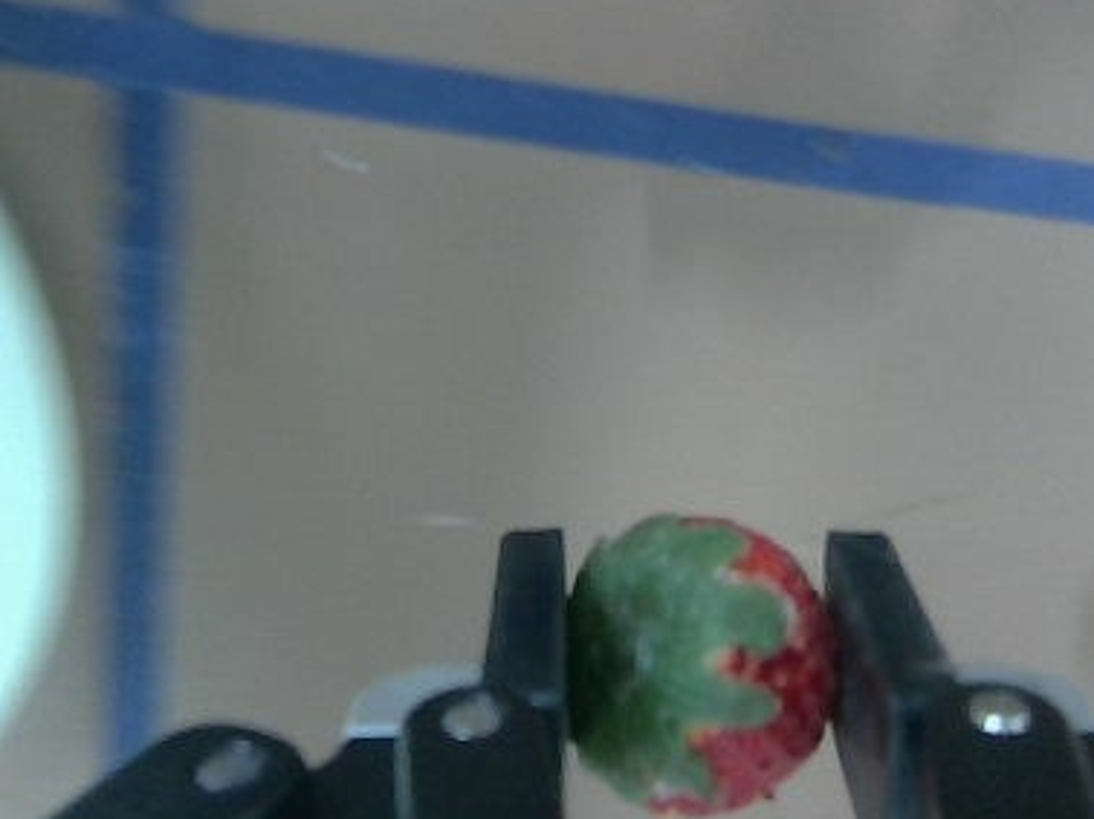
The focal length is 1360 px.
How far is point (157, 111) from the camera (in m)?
0.192
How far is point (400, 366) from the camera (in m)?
0.214
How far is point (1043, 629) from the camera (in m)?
0.252
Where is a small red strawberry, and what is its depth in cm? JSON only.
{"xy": [698, 623], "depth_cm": 13.9}
